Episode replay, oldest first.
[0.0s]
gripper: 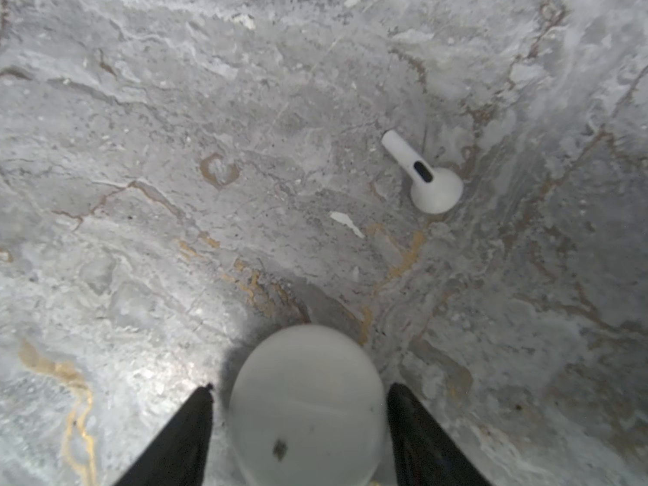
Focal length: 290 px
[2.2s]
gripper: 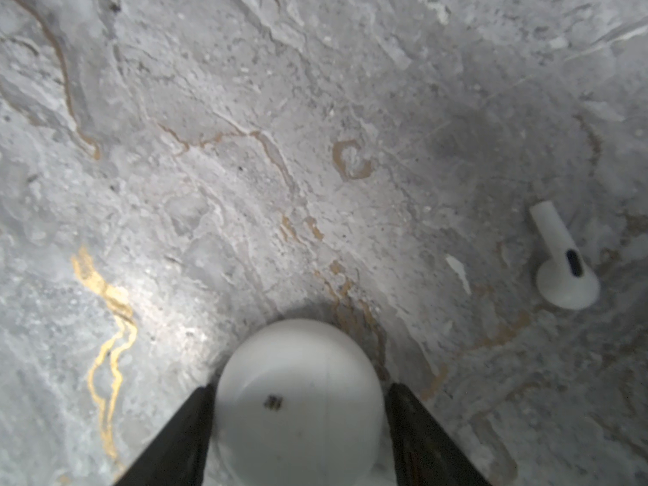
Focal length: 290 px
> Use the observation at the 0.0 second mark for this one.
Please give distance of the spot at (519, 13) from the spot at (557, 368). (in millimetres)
122mm.
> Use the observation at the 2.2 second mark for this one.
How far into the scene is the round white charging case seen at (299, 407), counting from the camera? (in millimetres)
80mm.
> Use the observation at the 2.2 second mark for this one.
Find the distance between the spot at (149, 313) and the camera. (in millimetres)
92mm.
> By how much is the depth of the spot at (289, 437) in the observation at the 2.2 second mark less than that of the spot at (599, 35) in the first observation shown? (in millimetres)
35mm.
